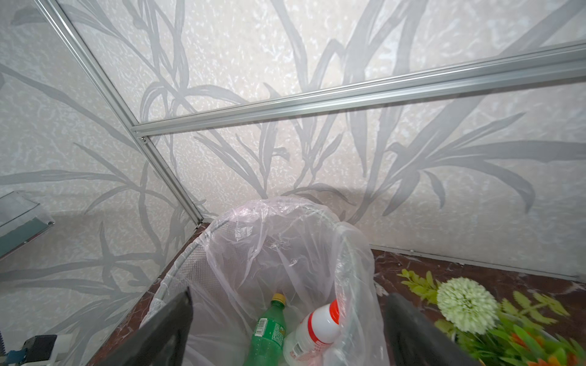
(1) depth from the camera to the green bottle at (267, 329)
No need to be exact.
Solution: about 15 inches
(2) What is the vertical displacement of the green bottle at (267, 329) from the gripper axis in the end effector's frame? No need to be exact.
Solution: 12 inches down
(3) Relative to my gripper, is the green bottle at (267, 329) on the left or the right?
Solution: left
